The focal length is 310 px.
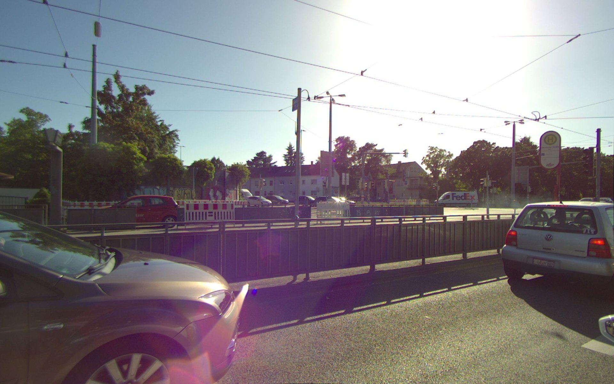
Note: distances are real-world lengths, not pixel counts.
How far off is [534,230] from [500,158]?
66273 mm

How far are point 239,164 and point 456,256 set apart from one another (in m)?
25.0

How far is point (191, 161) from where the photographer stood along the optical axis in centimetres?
2423

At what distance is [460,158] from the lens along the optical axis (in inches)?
2661

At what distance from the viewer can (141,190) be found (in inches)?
841

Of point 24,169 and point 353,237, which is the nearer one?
point 353,237

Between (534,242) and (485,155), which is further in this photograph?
(485,155)

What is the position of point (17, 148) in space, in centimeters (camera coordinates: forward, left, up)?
(3458, 3201, 488)

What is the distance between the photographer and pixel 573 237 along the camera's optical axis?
195 inches

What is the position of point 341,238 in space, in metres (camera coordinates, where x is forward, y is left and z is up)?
(5.54, -0.56, -0.74)

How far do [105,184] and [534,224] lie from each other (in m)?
22.0

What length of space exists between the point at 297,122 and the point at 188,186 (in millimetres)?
20906

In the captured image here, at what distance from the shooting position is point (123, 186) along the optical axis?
801 inches

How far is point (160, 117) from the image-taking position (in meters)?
47.6

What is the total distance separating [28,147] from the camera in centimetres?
3529

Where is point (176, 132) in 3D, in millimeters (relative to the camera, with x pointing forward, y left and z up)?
(50687, 21483, 9546)

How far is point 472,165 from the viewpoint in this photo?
2589 inches

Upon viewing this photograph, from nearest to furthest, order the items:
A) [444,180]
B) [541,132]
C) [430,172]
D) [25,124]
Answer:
1. [541,132]
2. [25,124]
3. [444,180]
4. [430,172]

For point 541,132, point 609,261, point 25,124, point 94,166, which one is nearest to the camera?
point 609,261

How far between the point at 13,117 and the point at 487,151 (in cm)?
9125

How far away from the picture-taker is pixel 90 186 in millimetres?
19464

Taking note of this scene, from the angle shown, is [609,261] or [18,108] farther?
[18,108]

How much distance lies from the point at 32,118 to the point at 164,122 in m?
17.4
